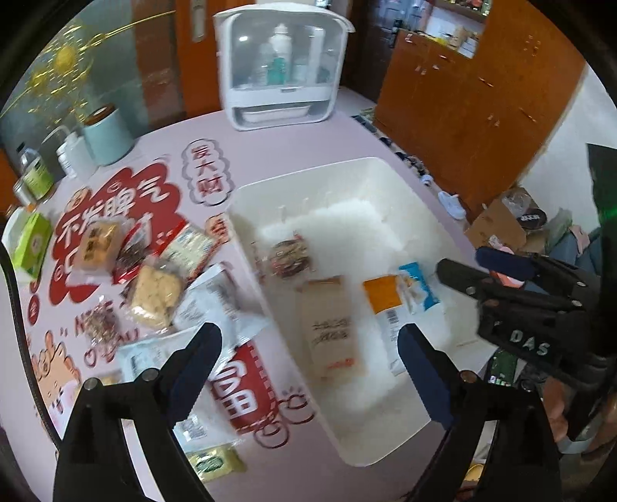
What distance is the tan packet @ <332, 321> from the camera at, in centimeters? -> 27.1 cm
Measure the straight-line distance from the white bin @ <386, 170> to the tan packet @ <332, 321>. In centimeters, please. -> 22.9 cm
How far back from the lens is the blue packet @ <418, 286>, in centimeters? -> 29.5 cm
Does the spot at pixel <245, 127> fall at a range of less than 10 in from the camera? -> No
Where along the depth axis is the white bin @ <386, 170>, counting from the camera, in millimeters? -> 322 mm
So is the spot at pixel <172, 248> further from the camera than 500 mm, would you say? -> No
